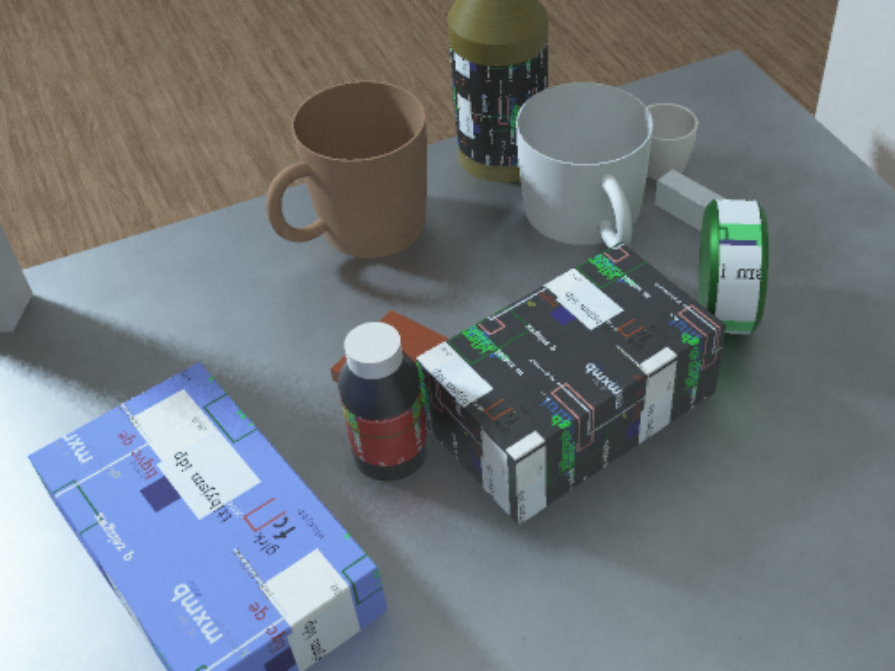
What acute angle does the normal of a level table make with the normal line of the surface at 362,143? 85°
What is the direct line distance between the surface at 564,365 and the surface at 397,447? 0.106m
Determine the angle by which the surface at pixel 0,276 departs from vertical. 0°
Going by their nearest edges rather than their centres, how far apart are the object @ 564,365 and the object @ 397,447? 0.004m
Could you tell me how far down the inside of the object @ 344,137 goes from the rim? 0.086m
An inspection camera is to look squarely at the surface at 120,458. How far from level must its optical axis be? 90°
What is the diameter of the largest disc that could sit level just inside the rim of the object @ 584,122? 0.091m
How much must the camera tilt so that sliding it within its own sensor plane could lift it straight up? 47°
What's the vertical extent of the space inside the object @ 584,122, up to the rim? 0.070m
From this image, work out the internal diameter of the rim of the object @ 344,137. 0.085m
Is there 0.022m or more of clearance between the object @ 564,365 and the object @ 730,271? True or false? false
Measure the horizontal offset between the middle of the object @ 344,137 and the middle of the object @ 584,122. 0.151m
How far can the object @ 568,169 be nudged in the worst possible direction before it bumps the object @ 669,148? 0.008m
